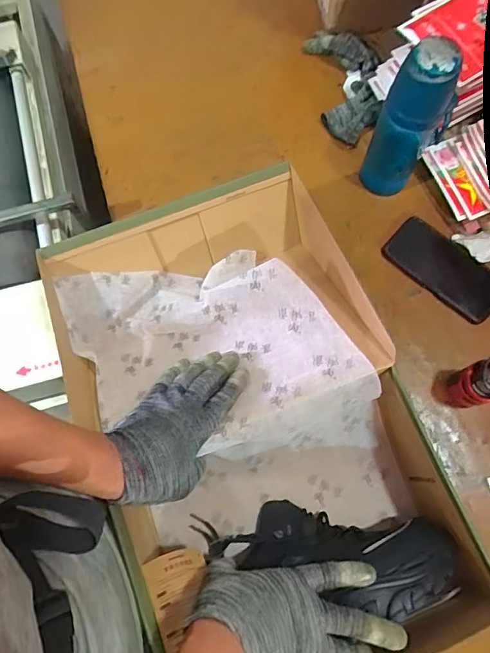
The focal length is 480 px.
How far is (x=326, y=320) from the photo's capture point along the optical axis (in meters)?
0.527

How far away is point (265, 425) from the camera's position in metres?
0.481

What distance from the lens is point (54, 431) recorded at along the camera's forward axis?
391mm

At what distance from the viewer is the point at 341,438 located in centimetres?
57.8

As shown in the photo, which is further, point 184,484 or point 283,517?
point 283,517

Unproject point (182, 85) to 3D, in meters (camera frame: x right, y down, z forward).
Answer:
(-0.100, -0.389, 0.766)

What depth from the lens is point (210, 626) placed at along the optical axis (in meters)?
0.372

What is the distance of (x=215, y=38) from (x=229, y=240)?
37.5 centimetres

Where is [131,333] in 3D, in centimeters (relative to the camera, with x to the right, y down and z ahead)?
(-14.0, 0.9, 58.7)

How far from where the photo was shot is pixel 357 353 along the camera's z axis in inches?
19.66

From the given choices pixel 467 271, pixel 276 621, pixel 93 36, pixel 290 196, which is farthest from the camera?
pixel 93 36

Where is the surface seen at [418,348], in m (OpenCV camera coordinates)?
(0.230, 0.029, 0.631)

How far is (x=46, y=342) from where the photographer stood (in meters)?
0.604

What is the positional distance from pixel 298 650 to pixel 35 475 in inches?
10.45

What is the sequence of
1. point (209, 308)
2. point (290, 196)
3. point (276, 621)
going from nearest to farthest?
point (276, 621), point (209, 308), point (290, 196)

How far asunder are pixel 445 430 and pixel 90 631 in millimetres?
461

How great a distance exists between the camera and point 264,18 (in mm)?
763

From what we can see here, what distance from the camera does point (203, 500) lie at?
58.0cm

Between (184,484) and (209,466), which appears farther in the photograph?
(209,466)

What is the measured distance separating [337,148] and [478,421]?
0.428 meters

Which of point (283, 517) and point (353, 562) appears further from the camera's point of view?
point (283, 517)

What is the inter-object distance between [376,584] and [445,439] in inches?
8.63

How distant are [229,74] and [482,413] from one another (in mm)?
623
